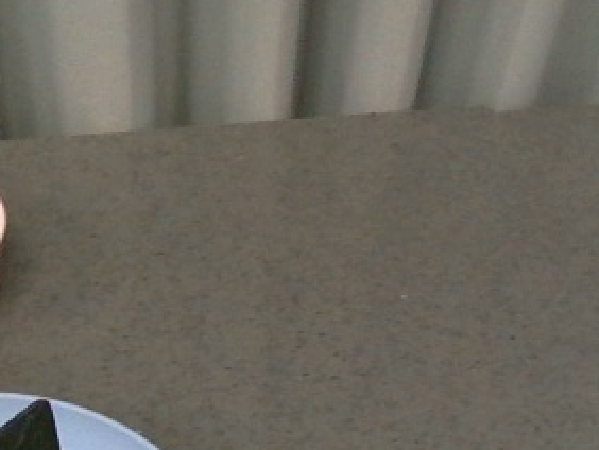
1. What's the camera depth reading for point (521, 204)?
Somewhere near 59.0 centimeters.
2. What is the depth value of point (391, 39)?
Maybe 64.3 centimeters.
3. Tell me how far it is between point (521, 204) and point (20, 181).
approx 34.1 centimeters
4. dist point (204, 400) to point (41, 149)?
The distance is about 25.7 centimeters.
